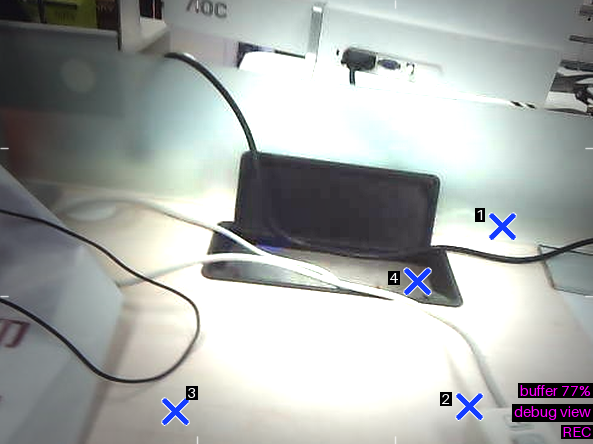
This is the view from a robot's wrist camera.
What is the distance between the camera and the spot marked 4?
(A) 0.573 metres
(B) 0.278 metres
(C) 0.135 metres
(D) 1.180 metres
A
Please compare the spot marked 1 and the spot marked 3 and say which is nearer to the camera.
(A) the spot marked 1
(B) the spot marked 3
B
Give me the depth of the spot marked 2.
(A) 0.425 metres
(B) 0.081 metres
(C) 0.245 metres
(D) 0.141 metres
A
